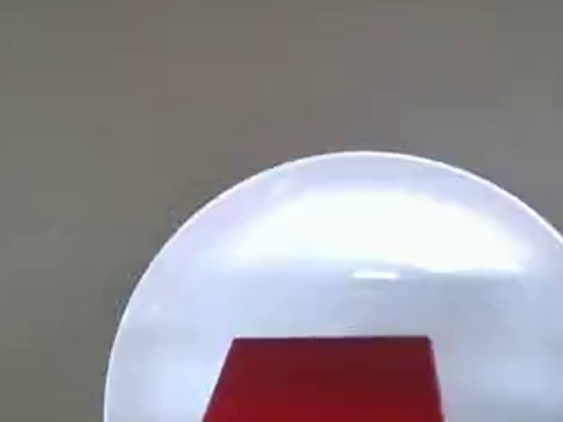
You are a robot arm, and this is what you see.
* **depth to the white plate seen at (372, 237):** 23 cm
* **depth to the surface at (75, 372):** 27 cm
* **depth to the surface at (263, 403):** 13 cm
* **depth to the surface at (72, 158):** 28 cm
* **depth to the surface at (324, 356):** 15 cm
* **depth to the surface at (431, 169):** 22 cm
